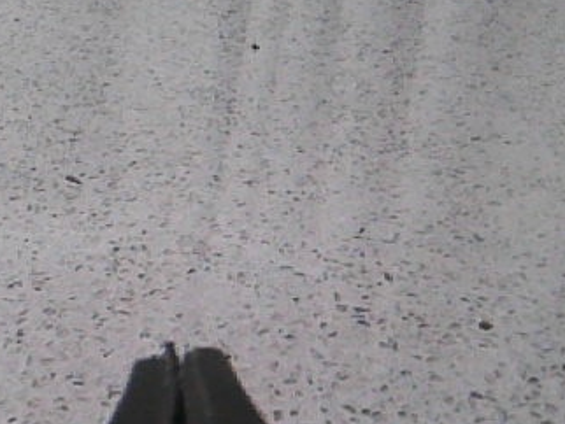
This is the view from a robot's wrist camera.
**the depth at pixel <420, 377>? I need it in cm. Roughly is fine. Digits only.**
21

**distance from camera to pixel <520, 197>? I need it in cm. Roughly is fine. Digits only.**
27

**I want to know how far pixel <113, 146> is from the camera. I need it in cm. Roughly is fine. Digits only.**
28

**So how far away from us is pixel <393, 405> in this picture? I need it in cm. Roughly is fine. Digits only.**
20

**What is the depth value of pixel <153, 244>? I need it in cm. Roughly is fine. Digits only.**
24

